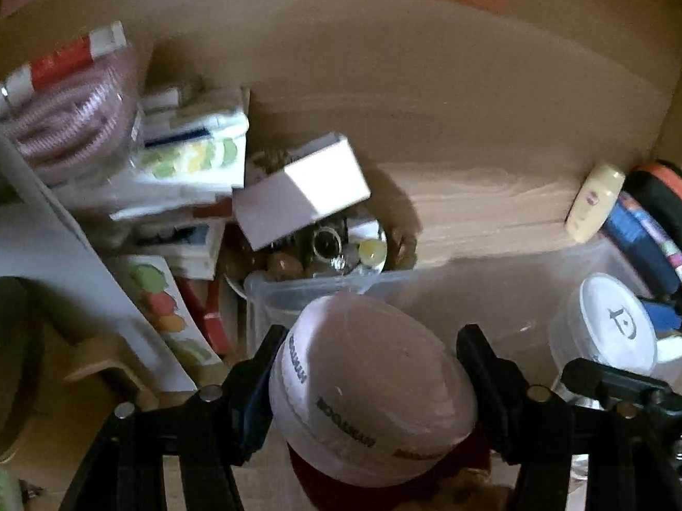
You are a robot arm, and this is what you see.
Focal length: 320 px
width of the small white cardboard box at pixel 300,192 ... 3.4 cm.
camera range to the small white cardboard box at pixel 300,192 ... 15.8 cm.
